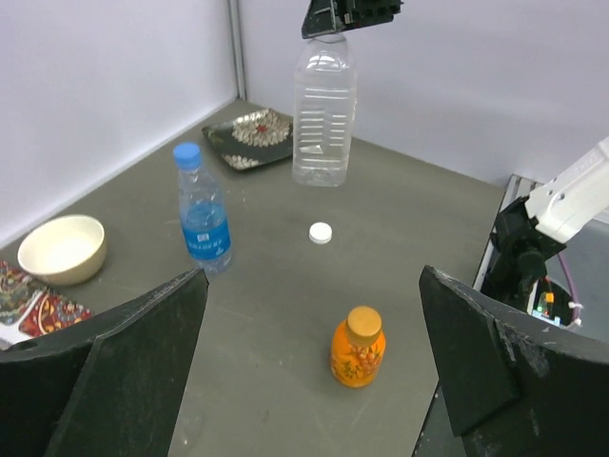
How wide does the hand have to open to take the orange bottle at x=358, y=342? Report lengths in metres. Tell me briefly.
Measured across, the orange bottle at x=358, y=342 comes to 0.061 m.
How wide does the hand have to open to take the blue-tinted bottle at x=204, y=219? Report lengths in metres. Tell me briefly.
Measured across, the blue-tinted bottle at x=204, y=219 comes to 0.059 m.
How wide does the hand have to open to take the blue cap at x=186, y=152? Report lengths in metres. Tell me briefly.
Measured across, the blue cap at x=186, y=152 comes to 0.032 m.
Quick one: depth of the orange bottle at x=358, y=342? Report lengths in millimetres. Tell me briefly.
From where the picture was taken, the orange bottle at x=358, y=342 is about 412 mm away.
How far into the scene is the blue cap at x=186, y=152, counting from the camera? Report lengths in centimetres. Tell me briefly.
In camera coordinates, the blue cap at x=186, y=152 has a depth of 45.0 cm.
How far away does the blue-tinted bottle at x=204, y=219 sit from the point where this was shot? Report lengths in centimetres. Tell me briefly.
The blue-tinted bottle at x=204, y=219 lies at roughly 50.6 cm from the camera.
